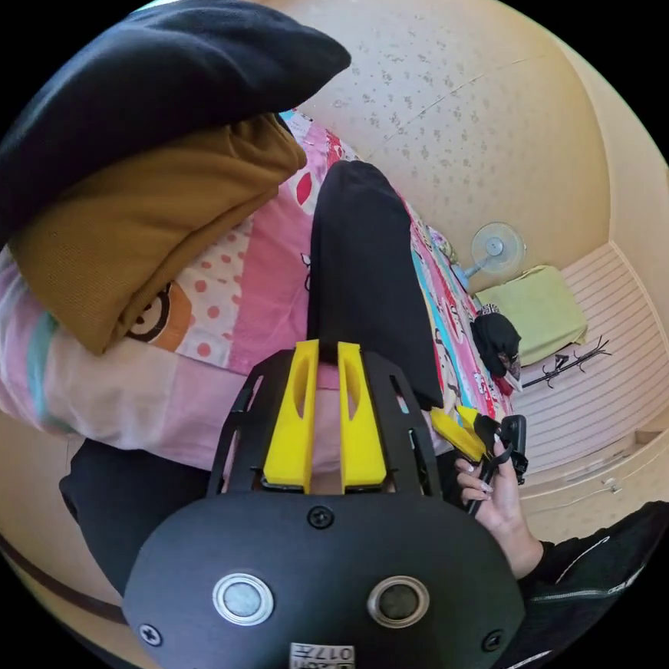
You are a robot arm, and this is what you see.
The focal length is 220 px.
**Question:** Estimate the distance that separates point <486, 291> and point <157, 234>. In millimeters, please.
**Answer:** About 3459 mm apart.

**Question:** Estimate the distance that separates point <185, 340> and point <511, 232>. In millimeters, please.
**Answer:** About 2301 mm apart.

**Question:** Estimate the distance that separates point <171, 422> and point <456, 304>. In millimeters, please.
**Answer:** About 1316 mm apart.

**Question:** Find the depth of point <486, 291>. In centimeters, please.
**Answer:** Maybe 266 cm.

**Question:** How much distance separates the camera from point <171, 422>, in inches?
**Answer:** I'd say 5 in.

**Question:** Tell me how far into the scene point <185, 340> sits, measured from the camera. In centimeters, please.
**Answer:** About 16 cm.

